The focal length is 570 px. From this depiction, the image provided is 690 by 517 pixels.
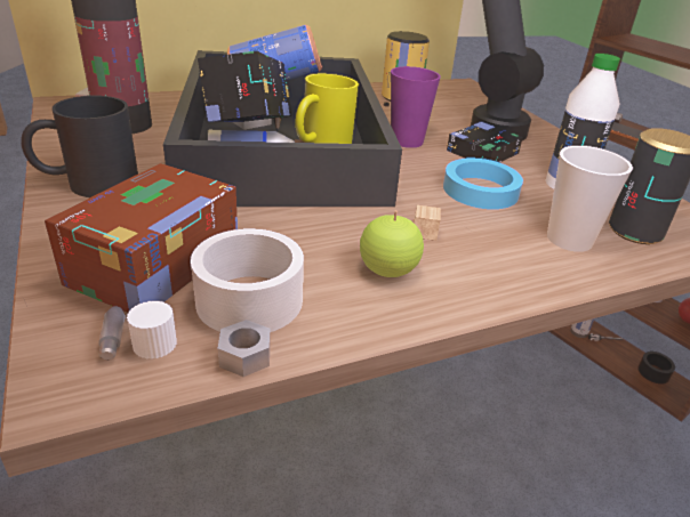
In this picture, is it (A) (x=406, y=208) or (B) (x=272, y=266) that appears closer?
(B) (x=272, y=266)

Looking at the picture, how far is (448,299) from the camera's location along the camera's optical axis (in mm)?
540

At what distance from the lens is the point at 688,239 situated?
0.667 meters

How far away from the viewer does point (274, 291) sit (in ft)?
1.531

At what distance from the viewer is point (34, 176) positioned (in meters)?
0.693

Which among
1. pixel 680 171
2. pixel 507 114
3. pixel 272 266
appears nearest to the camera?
pixel 272 266

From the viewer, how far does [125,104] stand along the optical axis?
2.135ft

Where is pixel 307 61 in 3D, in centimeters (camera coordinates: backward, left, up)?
(-80.1, 5.2, 27.8)

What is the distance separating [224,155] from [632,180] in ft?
1.506

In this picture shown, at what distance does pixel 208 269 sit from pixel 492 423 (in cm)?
127.3

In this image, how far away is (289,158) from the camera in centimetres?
63.6

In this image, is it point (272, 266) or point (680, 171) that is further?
point (680, 171)

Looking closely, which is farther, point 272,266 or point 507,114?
point 507,114

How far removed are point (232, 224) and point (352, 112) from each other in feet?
0.827

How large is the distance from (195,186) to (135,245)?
0.110 m

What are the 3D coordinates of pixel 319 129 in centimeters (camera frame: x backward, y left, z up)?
(-72.8, 3.2, 16.5)

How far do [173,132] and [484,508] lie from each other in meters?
1.162

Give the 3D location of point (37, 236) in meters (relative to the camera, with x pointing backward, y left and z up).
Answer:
(-0.588, 0.307, 0.022)

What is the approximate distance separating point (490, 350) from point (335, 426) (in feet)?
1.946

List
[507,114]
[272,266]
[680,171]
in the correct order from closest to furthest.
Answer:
[272,266] → [680,171] → [507,114]

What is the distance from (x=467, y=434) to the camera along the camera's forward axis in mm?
1540

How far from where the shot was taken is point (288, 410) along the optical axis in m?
1.582

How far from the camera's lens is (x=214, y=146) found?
0.619m
